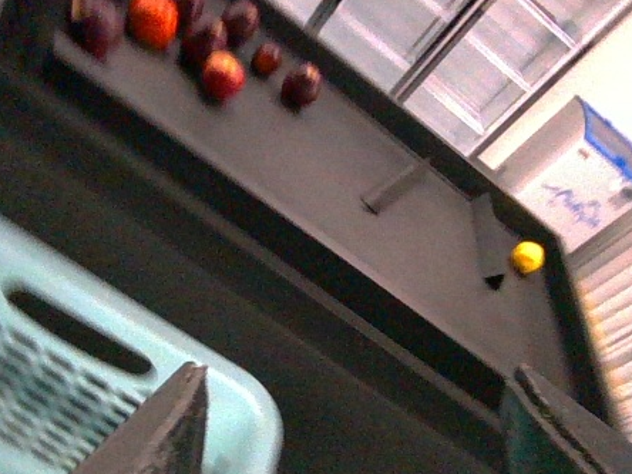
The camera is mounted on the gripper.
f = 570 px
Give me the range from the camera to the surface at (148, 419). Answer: Around 7.9cm
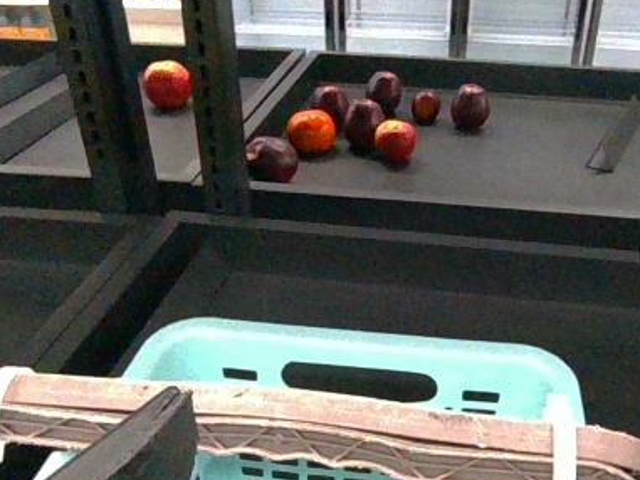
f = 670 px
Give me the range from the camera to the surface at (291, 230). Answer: Around 84.5cm
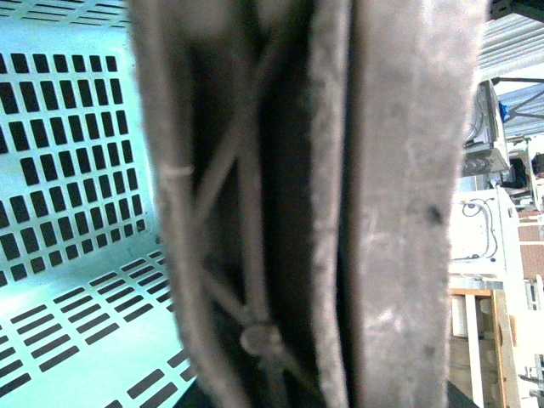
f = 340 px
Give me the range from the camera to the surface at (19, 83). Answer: Around 23.5cm
